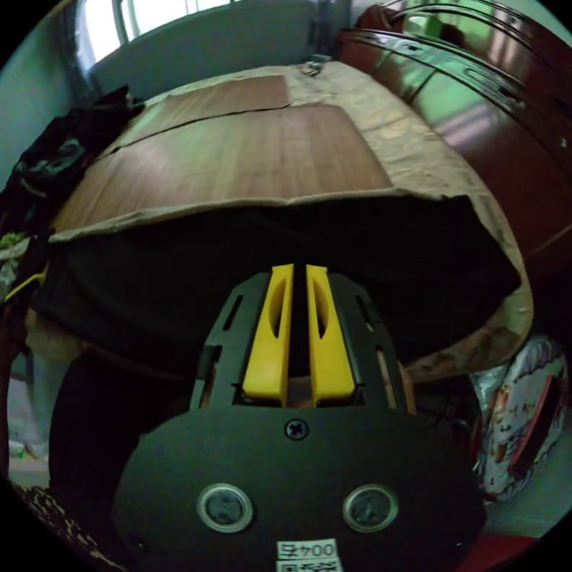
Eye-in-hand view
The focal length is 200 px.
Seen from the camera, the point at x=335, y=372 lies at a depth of 0.06 meters.
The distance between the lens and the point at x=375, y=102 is 0.44 meters.
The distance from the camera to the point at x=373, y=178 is 0.34 meters.
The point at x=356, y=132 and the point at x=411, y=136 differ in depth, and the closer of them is the point at x=411, y=136.
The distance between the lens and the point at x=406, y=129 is 0.35 meters.
